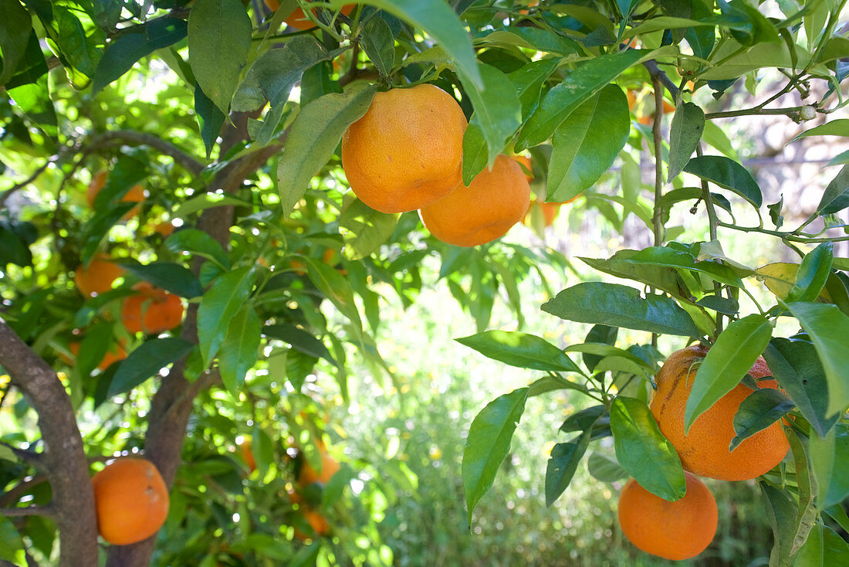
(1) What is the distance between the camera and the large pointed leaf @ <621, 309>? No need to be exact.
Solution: 52 cm
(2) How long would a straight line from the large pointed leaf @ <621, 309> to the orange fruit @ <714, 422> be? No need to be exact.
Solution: 8 cm
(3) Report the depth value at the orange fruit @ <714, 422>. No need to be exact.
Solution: 51 cm
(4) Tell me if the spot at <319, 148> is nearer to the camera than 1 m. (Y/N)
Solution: Y
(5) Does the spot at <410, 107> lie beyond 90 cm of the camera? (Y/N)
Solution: N
